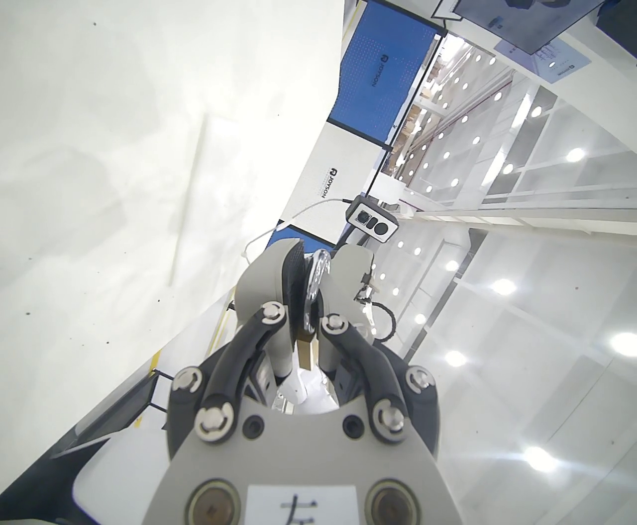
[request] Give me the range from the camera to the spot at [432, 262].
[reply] 5.432 meters
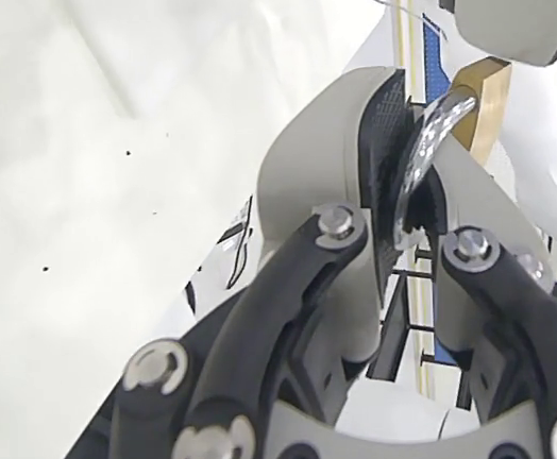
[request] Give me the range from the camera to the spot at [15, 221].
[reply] 0.245 meters
